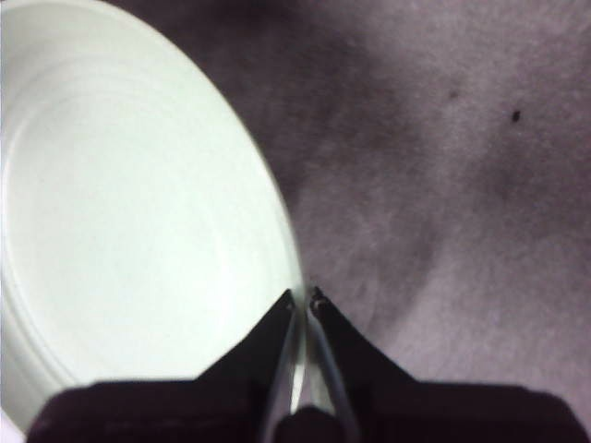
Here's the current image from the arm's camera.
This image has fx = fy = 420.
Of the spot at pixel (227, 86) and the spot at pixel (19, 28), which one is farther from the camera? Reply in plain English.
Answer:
That would be the spot at pixel (227, 86).
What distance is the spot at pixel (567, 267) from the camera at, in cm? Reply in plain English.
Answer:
The depth is 15.9 centimeters.
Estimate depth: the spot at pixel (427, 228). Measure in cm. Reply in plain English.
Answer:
It's 17.7 centimeters away.
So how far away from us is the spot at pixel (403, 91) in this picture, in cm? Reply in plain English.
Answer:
Roughly 17.6 centimeters.
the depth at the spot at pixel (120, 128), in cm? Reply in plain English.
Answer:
About 15.9 centimeters.
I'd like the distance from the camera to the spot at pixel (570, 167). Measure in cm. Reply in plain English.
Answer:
The camera is 15.6 centimeters from the spot at pixel (570, 167).
